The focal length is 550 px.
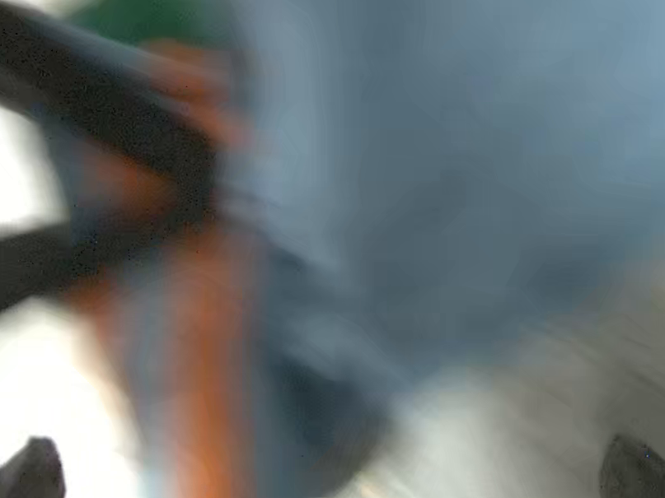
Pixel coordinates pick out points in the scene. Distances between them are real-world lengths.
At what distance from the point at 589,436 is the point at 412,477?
3.8 cm

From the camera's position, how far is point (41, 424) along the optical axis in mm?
171

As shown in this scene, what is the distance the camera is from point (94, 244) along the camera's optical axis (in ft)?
0.32

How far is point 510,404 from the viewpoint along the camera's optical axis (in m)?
0.12

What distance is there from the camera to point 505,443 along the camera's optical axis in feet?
0.40

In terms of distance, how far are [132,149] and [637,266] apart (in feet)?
0.32

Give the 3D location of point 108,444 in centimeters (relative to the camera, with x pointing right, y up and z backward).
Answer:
(-6.2, -4.9, -16.2)

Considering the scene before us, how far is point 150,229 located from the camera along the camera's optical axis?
10.7 centimetres

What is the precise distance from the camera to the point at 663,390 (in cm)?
11.0

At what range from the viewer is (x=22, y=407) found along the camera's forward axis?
0.17 meters

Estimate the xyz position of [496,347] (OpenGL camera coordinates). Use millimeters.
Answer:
(34, -18, -120)

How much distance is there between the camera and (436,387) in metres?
0.12
